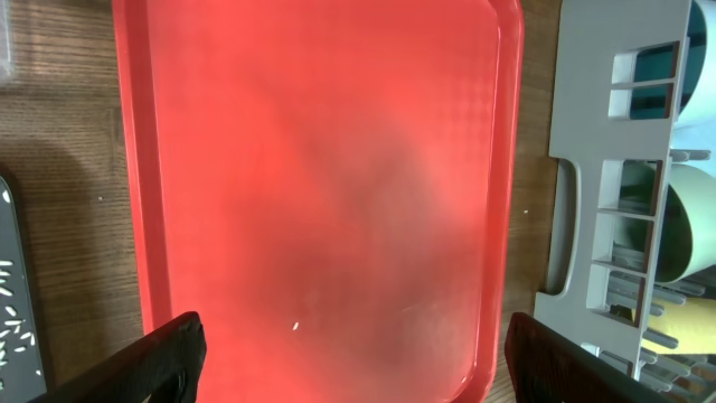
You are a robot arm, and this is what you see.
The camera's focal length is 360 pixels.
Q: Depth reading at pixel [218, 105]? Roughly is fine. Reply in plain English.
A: 22 centimetres, roughly.
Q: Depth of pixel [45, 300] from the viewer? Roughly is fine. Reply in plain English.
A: Looks like 19 centimetres.
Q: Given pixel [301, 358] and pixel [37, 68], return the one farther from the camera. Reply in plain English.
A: I think pixel [301, 358].
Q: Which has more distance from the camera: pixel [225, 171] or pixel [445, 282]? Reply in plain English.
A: My answer is pixel [445, 282].
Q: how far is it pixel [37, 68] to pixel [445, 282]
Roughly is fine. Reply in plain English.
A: Estimated: 32 centimetres.
